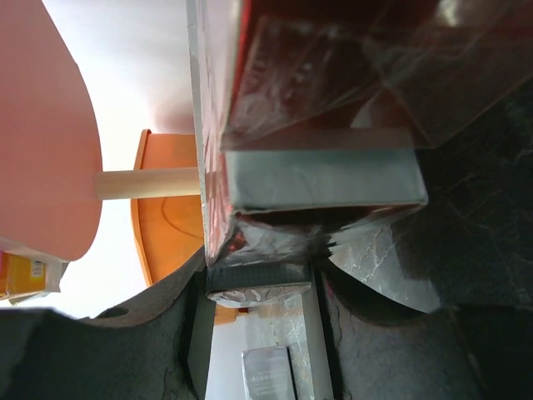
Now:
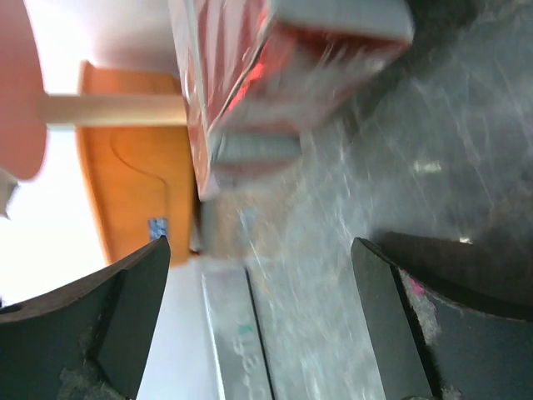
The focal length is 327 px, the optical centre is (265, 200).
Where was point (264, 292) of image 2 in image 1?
[304, 379]
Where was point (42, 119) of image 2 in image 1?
[98, 196]
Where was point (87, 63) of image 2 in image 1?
[147, 132]
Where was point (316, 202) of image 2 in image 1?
hidden
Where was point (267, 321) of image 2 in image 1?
out of view
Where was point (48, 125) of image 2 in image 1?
[103, 200]
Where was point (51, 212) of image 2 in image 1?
[114, 263]
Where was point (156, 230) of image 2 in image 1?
hidden
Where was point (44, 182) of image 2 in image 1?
[110, 234]
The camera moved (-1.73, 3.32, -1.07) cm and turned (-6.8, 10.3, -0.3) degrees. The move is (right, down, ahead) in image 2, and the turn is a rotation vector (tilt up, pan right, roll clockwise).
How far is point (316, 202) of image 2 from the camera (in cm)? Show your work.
In image 1: hidden, so can't triangulate
Estimated depth ~ 19.5 cm
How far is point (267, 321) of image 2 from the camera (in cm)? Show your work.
In image 1: out of view, so can't triangulate
Estimated depth ~ 30.0 cm
